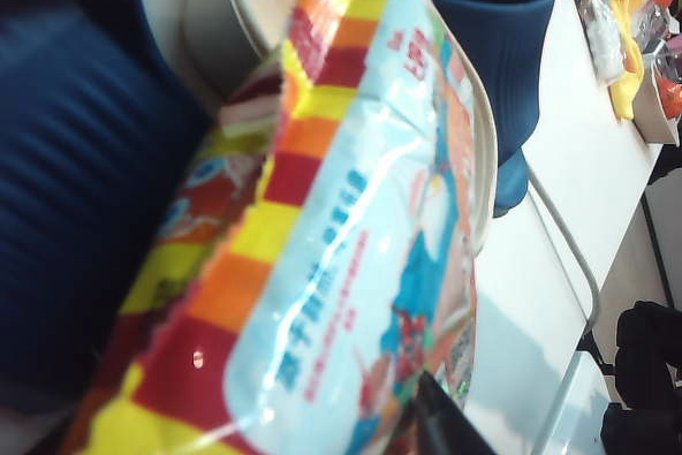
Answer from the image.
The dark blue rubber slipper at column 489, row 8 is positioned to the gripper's right.
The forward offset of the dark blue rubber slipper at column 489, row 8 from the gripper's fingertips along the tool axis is 214 mm.
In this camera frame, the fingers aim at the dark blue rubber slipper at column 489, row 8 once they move up.
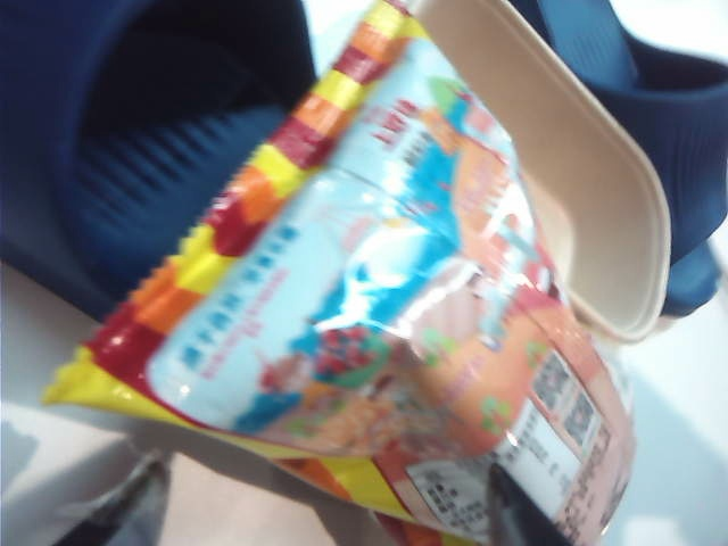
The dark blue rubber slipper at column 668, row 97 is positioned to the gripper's right.
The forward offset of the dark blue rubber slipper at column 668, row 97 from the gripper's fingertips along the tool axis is 219 mm.
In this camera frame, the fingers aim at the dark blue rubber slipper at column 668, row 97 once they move up.
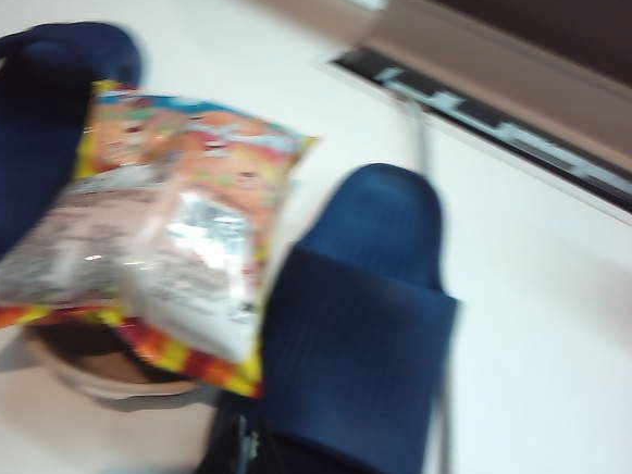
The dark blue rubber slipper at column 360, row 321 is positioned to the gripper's right.
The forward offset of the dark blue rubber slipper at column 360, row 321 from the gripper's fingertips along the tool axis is 121 mm.
